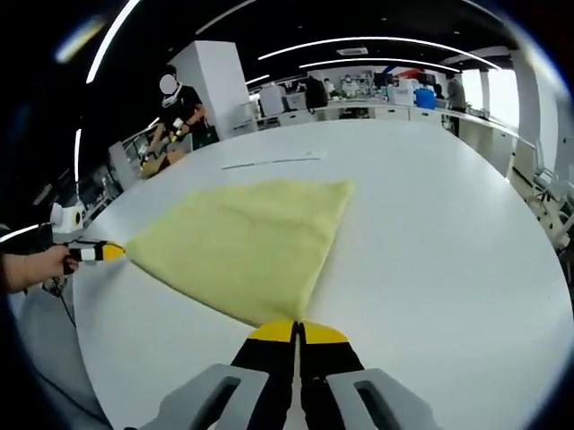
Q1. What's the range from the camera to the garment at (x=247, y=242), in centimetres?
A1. 19.4 centimeters

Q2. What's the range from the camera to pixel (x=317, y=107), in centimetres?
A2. 182.1 centimeters

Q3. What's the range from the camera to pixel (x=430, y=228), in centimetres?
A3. 16.2 centimeters

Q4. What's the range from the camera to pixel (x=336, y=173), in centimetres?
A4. 30.4 centimeters

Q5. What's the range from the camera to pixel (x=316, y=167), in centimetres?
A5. 34.1 centimeters

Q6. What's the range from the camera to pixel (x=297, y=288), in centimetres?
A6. 14.0 centimeters

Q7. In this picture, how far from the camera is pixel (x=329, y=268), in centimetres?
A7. 15.7 centimeters

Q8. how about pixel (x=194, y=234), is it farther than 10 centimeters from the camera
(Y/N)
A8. Y

